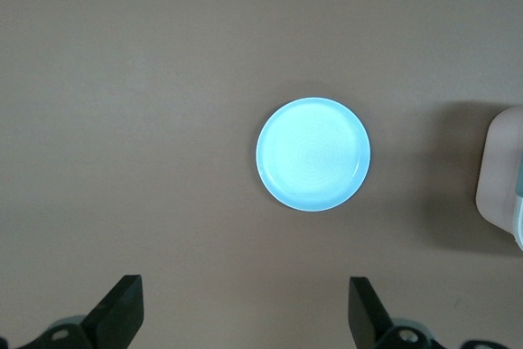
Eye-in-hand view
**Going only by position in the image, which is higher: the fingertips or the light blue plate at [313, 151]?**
the light blue plate at [313, 151]

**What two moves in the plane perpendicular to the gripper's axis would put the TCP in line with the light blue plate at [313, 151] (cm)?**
right: 8.7, up: 4.6

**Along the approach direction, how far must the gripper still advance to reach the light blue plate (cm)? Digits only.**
42.7

